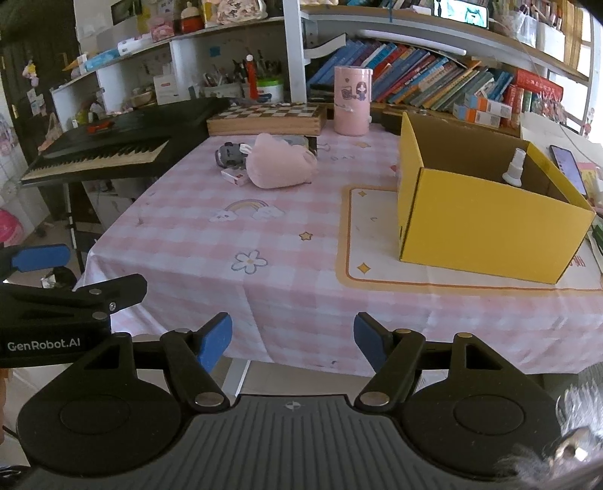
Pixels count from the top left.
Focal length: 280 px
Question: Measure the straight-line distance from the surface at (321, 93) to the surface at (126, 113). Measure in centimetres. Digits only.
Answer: 72.2

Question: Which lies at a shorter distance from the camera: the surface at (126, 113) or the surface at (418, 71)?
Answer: surface at (418, 71)

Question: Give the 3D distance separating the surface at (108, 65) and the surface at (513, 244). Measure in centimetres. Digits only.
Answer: 132.4

